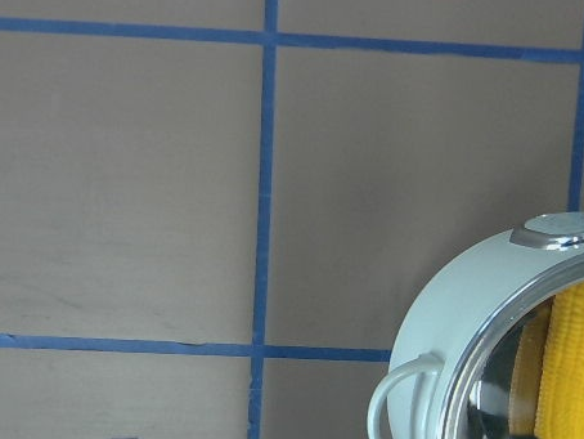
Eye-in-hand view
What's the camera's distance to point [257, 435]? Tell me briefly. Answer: Measured from the camera, point [257, 435] is 0.466 m away.
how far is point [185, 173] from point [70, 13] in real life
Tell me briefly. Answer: A straight line from point [70, 13] to point [185, 173] would be 0.145 m long.
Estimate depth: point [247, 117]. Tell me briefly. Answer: Point [247, 117] appears at a camera distance of 0.453 m.
